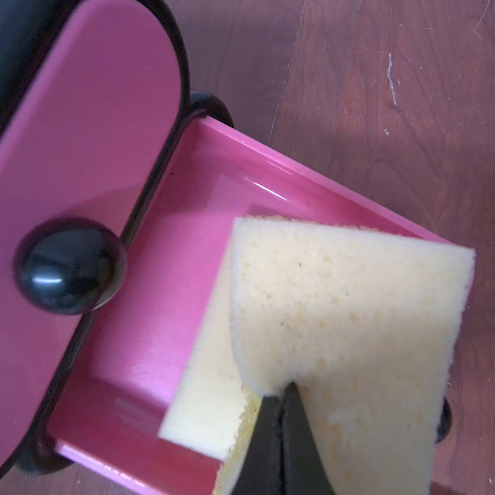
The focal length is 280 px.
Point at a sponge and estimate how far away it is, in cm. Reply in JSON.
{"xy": [347, 301], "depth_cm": 8.4}
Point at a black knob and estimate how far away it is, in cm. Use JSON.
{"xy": [69, 265], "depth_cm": 8.5}
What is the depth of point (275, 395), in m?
0.085
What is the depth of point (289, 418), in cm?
7.2
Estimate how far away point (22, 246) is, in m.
0.085
